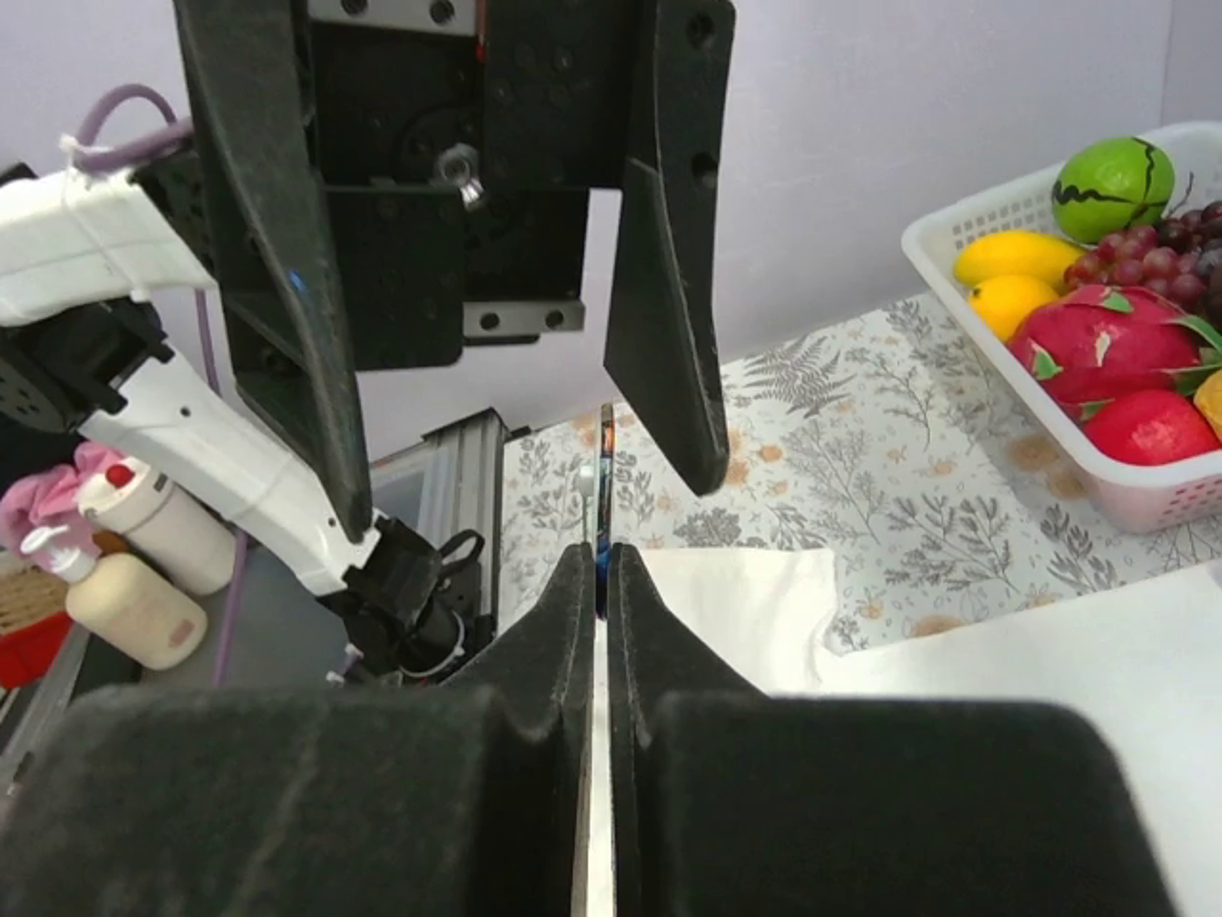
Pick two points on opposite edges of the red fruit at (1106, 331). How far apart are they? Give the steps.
Real size ≈ 8.1 cm
Edges: (1075, 293), (1152, 388)
Size in pixels = √((1152 - 1075)² + (388 - 293)²) = 122 px
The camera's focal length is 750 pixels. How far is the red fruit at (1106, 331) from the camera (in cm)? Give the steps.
Depth = focal length · real size / size in pixels = 750 · 8.1 / 122 = 49.8 cm
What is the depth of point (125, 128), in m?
0.625
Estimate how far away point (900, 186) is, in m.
0.744
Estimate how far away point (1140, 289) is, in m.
0.515
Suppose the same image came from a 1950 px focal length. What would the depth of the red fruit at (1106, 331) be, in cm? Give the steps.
Depth = focal length · real size / size in pixels = 1950 · 8.1 / 122 = 129.5 cm
